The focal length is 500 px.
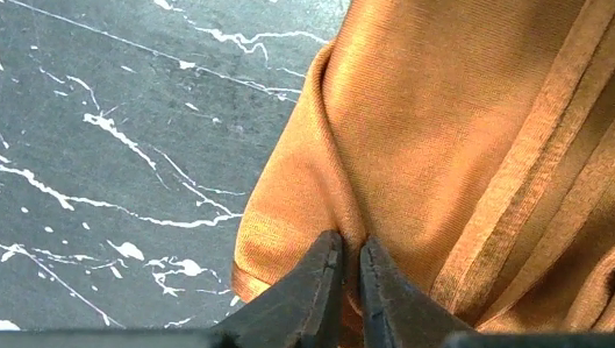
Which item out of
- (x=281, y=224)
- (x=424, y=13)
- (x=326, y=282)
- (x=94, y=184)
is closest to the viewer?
(x=326, y=282)

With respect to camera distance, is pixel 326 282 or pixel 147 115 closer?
pixel 326 282

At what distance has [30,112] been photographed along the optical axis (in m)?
0.17

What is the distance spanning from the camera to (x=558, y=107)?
12.9cm

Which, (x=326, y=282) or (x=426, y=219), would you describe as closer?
(x=326, y=282)

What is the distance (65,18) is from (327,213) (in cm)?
10.0

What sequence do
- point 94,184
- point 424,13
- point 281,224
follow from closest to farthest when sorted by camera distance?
point 424,13
point 281,224
point 94,184

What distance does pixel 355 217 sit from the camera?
141 millimetres

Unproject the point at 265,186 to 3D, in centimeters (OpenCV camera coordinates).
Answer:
(-1.2, 0.4, 14.9)

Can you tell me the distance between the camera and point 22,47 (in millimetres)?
167

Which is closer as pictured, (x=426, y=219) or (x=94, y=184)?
(x=426, y=219)

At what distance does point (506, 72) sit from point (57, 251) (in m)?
0.16

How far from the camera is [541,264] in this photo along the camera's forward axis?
14.0cm

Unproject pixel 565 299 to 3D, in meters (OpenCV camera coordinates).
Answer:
(0.076, 0.037, 0.140)

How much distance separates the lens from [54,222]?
0.18m

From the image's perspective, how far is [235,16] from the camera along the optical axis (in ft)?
0.49

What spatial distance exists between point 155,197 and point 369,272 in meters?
0.09

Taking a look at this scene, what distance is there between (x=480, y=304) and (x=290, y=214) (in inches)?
2.50

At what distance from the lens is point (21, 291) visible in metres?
0.20

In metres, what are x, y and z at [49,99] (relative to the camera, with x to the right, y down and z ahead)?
(-0.083, -0.024, 0.170)

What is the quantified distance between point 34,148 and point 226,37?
0.258 feet

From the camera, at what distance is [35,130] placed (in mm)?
175

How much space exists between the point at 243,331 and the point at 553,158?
0.10 m
